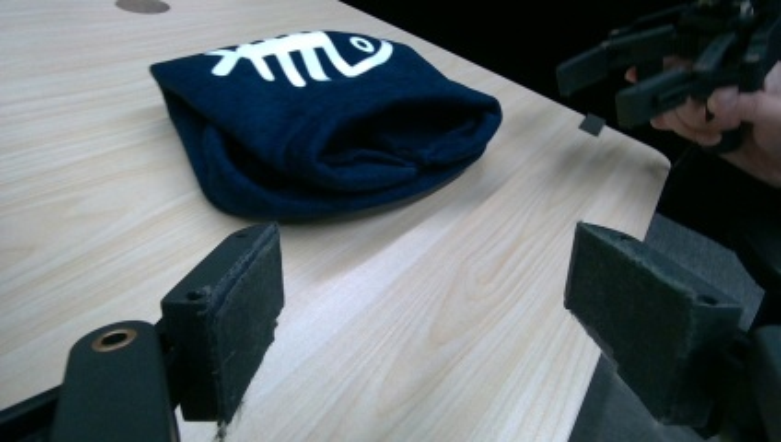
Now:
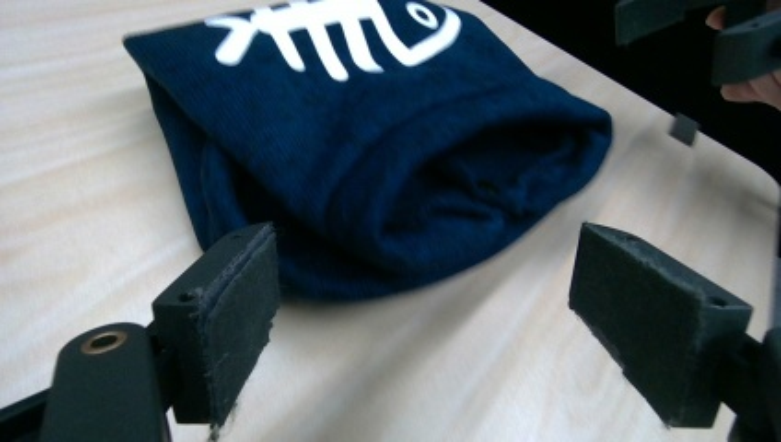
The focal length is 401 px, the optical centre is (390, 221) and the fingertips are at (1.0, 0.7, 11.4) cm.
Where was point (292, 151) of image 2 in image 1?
[263, 123]
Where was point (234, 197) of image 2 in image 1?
[226, 154]
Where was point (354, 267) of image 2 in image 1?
[305, 193]
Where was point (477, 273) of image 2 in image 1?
[405, 212]
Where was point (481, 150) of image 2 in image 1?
[403, 128]
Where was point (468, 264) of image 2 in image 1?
[392, 198]
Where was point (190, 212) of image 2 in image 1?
[197, 174]
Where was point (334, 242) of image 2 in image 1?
[290, 173]
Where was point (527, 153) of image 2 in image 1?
[439, 130]
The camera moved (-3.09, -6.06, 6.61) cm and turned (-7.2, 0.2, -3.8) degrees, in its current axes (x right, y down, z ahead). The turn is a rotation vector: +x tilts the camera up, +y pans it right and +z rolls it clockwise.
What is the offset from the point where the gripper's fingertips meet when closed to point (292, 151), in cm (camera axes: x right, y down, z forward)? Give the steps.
Same point in image 1: (263, 123)
Lens distortion: small
Without the rotation = (263, 123) rotated by (7.2, -0.2, 3.8) degrees = (265, 59)
Shift in y = 59 - 151 = -92 px
Pixels from centre = 59 - 221 = -162 px
Depth = (focal length * move down - pixels from centre * move ahead) / shift = (401 * (-6.06) - (-162) * 6.61) / (-92) = (-2430.06 - (-1070.82)) / (-92) = -1359.24 / (-92) = 14.8 cm
Right of the camera = (x - centre x) * depth / focal length = (292 - 390) * 14.8 / 401 = -3.6 cm
Down from the camera = (y - centre y) * depth / focal length = (151 - 221) * 14.8 / 401 = -2.6 cm
From the fingertips = (right, down, depth) - fingertips = (-3.6, -2.6, 14.8) - (1.0, 0.7, 11.4) = (-4.6, -3.3, 3.4) cm
Between the fingers? no
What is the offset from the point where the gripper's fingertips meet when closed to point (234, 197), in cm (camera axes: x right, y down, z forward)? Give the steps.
Same point in image 1: (226, 154)
Lens distortion: small
Without the rotation = (226, 154) rotated by (7.2, -0.2, 3.8) degrees = (226, 89)
Shift in y = 89 - 197 = -108 px
Pixels from centre = 89 - 221 = -132 px
Depth = (focal length * move down - pixels from centre * move ahead) / shift = (401 * (-6.06) - (-132) * 6.61) / (-108) = (-2430.06 - (-872.52)) / (-108) = -1557.54 / (-108) = 14.4 cm
Right of the camera = (x - centre x) * depth / focal length = (234 - 390) * 14.4 / 401 = -5.6 cm
Down from the camera = (y - centre y) * depth / focal length = (197 - 221) * 14.4 / 401 = -0.9 cm
From the fingertips = (right, down, depth) - fingertips = (-5.6, -0.9, 14.4) - (1.0, 0.7, 11.4) = (-6.6, -1.6, 3.0) cm
Between the fingers? no
